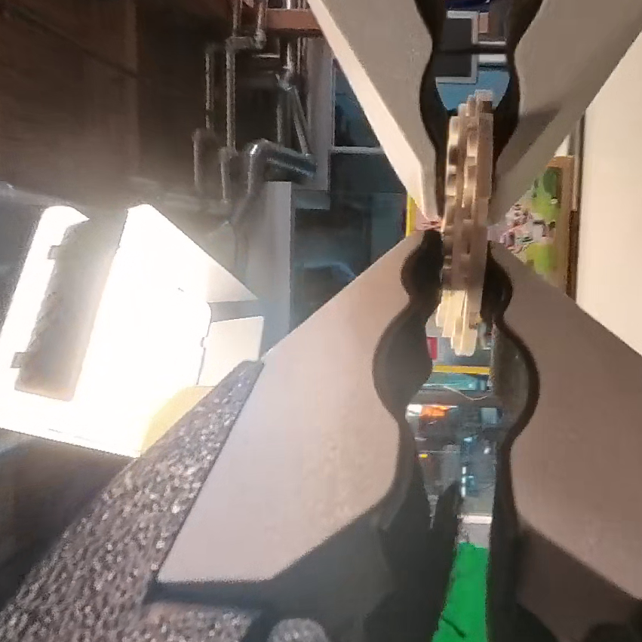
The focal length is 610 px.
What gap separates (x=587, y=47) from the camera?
10.2 centimetres

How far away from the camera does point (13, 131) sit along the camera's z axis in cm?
381.3

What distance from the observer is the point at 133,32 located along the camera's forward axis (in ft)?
14.36

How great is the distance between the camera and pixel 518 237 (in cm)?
50.3

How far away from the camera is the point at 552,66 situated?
4.16 inches

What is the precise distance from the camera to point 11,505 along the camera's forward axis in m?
3.54

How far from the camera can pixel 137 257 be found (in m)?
0.61

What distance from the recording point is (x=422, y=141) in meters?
0.12
